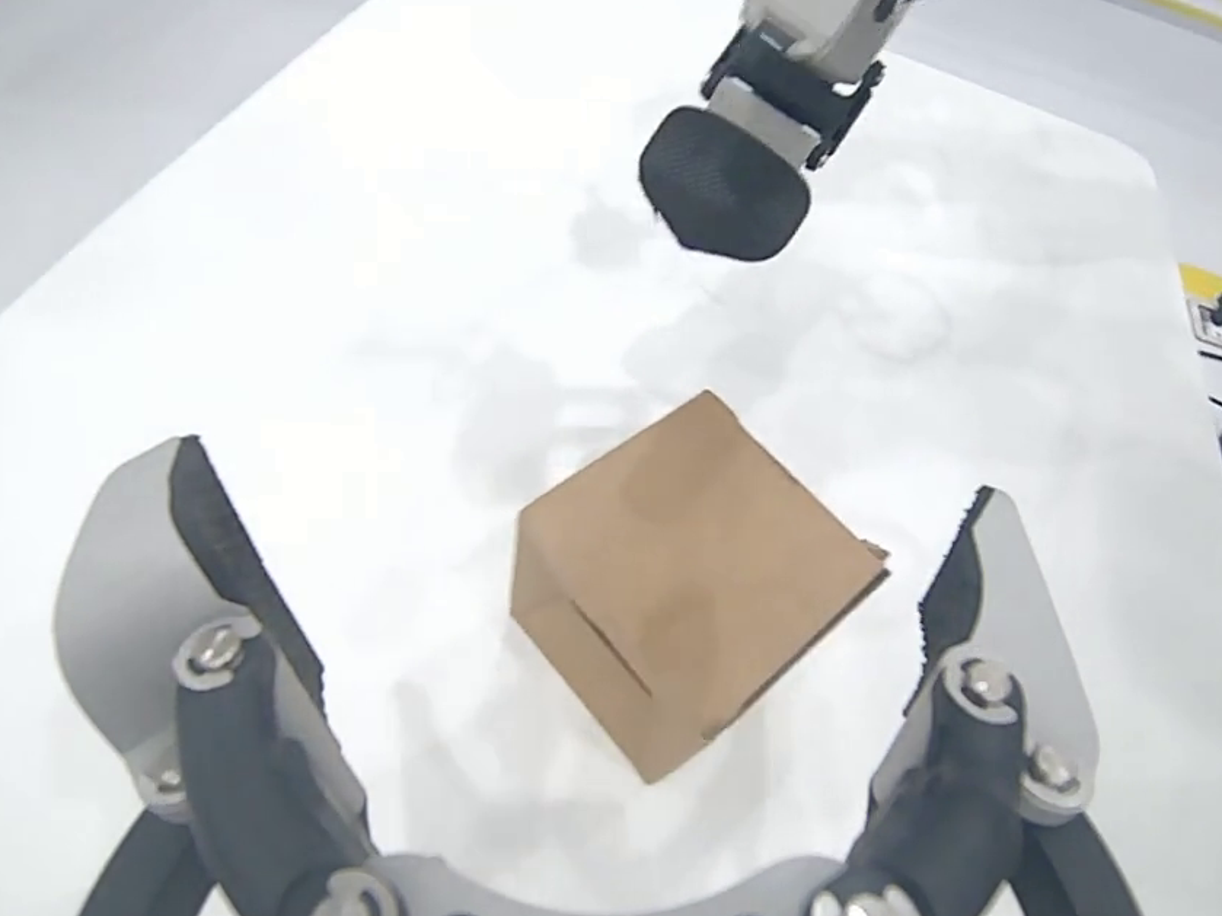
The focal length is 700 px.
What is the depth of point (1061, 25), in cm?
204.1
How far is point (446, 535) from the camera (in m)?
0.277
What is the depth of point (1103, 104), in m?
1.801
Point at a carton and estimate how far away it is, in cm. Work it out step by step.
Location: (688, 584)
Edge pixels: (597, 459), (775, 680)
Size in pixels = sqrt((775 - 597)**2 + (680 - 459)**2) = 284 px
Physical size ~ 7.8 cm
Depth = focal length * physical size / size in pixels = 700 * 7.8 / 284 = 19.2 cm
